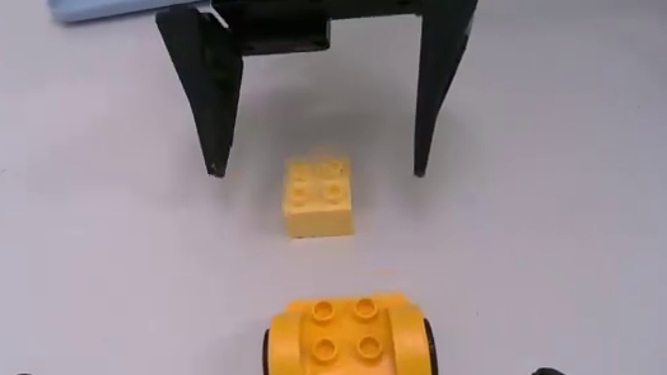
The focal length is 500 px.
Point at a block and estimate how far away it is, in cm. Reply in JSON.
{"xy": [317, 209], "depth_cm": 22.9}
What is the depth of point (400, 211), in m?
0.245
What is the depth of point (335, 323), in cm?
18.8
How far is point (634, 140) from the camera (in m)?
0.251
